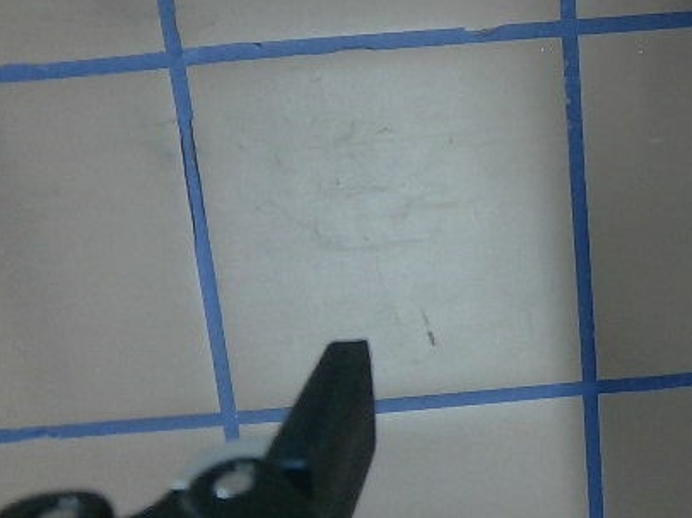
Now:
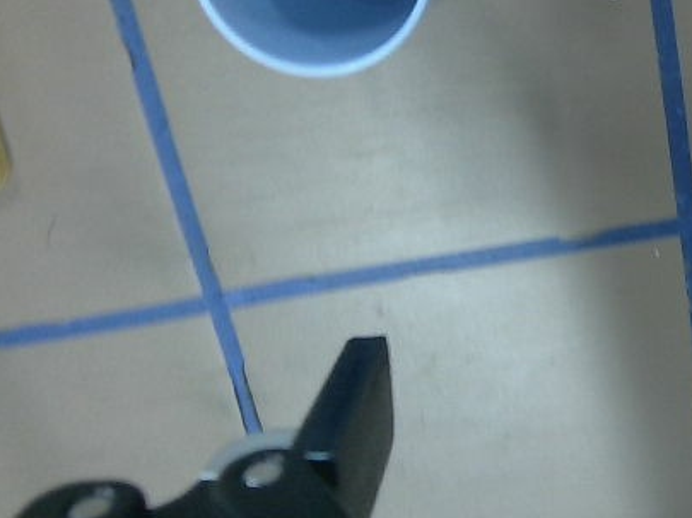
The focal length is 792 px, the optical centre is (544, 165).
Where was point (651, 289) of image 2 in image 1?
[537, 81]
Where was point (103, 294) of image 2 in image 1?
[81, 42]
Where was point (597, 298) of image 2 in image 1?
[492, 85]
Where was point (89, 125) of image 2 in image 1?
out of view
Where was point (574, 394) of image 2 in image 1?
[468, 167]
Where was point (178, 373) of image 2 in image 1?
[136, 119]
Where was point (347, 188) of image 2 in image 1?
out of view
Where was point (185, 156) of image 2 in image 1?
out of view
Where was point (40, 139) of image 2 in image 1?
out of view
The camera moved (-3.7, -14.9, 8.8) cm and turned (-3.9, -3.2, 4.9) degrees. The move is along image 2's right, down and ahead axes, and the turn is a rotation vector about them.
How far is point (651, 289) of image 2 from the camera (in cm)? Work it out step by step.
In image 1: (537, 81)
Lens distortion: small
With the camera's turn undone = (537, 81) rotated by (3.9, 3.2, -4.9) degrees = (572, 25)
Shift in y = 25 - 289 = -264 px
Pixels from centre = 25 - 165 = -140 px
Depth = (focal length * move down - pixels from centre * move ahead) / shift = (792 * (-14.9) - (-140) * 8.8) / (-264) = (-11800.8 - (-1232)) / (-264) = -10568.8 / (-264) = 40.0 cm
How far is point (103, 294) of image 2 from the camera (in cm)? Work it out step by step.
In image 1: (81, 42)
Lens distortion: small
With the camera's turn undone = (81, 42) rotated by (3.9, 3.2, -4.9) degrees = (123, 28)
Shift in y = 28 - 294 = -266 px
Pixels from centre = 28 - 165 = -137 px
Depth = (focal length * move down - pixels from centre * move ahead) / shift = (792 * (-14.9) - (-137) * 8.8) / (-266) = (-11800.8 - (-1205.6)) / (-266) = -10595.2 / (-266) = 39.8 cm
